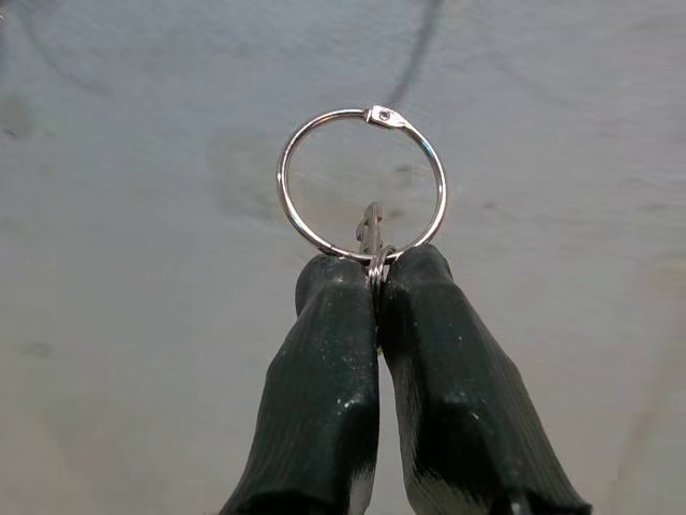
<question>Work out how far point x=497, y=21 is from the camera's viewpoint. Measure in cm.</question>
<answer>18.9 centimetres</answer>
<question>Compute the depth difference, point x=202, y=189 minus point x=317, y=19. Measure in cm.</question>
<answer>5.1 centimetres</answer>
<question>For point x=653, y=265 and point x=629, y=69, which is farther from the camera?</question>
<answer>point x=653, y=265</answer>
